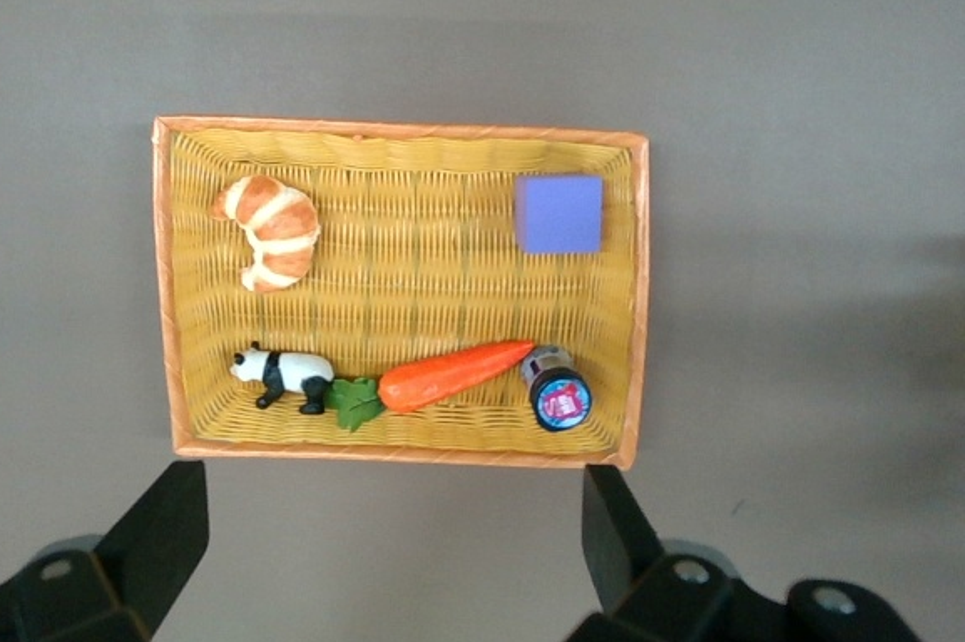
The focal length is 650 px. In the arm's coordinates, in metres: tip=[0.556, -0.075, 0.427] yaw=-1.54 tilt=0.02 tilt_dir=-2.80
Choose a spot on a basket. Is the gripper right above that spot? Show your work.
Basket: pixel (420, 275)
Where the gripper would land: (420, 275)
Error right in the picture ≈ 0.000 m
Error up in the picture ≈ 0.000 m
Picture right, in the arm's axes = (cos(yaw), sin(yaw)) = (cos(-1.54), sin(-1.54)) = (0.031, -1.000)
Picture up, in the arm's axes = (-sin(yaw), cos(yaw)) = (1.000, 0.031)
Move = error right · picture right + error up · picture up = 0.000 · (0.031, -1.000) + 0.000 · (1.000, 0.031) = (0.000, 0.000) m
Target = tip + move = (0.556, -0.075) + (0.000, 0.000) = (0.556, -0.075) m
Length of the move = √(0.000² + 0.000²) = 0.000 m
Lined up (within 0.02 m)? 0.000 < 0.02, so yes
